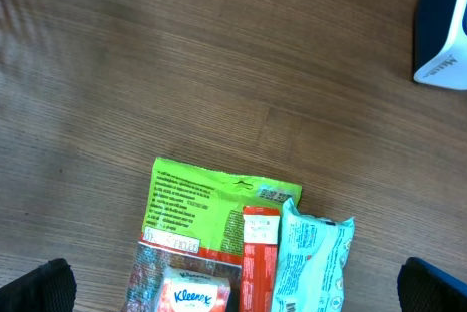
Prompt: How far above or below the gripper's pointing line is the pale teal plastic packet at (308, 300) in the wrist camera image?
Response: Down by 6.7 inches.

Prompt: does the gripper's pointing line pass within 2 inches of the green packet at (198, 196)
Response: No.

Prompt: Which direction, left or right, aligns the end effector with the pale teal plastic packet at (308, 300)?
Response: Right.

Prompt: Tell me the along-axis distance from the gripper's tips to the green packet at (198, 196).
Response: Roughly 6.8 inches.

